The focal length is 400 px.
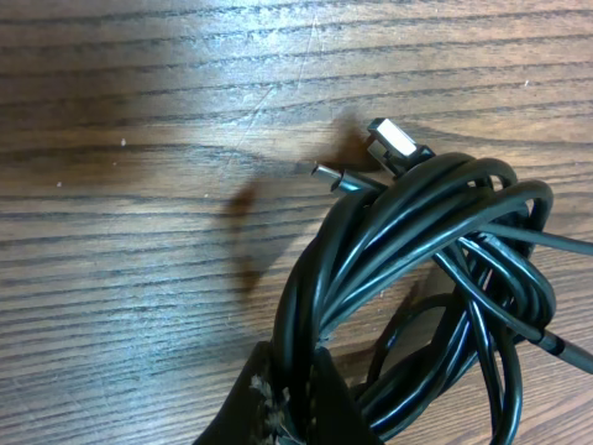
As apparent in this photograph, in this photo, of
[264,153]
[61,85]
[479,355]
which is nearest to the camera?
[61,85]

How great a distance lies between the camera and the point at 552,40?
0.139 meters

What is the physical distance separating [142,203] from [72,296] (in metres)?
0.034

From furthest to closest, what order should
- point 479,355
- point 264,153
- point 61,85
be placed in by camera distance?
point 479,355
point 264,153
point 61,85

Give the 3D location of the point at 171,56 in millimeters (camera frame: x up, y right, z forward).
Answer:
(42, -32, 101)

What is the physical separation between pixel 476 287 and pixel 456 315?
0.017 meters

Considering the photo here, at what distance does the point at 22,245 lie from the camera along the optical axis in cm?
10.6

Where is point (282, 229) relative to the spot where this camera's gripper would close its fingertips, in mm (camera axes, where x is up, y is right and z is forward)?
(32, -5, 35)

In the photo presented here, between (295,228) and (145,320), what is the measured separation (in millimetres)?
56

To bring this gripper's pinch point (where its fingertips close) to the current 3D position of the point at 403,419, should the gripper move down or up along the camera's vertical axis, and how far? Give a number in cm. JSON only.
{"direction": "down", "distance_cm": 3.6}

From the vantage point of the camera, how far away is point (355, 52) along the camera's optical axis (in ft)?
0.383

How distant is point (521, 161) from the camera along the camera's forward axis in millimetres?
154

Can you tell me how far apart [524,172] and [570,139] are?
2.4 centimetres

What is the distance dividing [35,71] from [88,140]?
1.9 cm

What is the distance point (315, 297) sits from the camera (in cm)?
9.1

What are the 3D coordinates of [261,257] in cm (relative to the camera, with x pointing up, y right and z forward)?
(-1.1, -1.1, 13.1)

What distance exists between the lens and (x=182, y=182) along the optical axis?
0.373 ft

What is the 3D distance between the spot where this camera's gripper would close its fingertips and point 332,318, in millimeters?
14

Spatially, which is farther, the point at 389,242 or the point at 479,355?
the point at 479,355

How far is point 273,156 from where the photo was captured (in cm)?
12.0

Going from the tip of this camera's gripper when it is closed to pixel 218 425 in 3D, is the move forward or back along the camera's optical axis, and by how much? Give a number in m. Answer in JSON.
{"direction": "back", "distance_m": 0.036}

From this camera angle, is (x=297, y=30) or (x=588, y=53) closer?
(x=297, y=30)

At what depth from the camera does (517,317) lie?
0.140 m

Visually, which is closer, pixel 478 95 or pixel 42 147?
pixel 42 147

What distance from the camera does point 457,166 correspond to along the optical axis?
110 millimetres

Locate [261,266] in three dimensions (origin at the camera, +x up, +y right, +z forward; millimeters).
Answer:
(-14, -12, 132)

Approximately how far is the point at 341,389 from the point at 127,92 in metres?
0.086
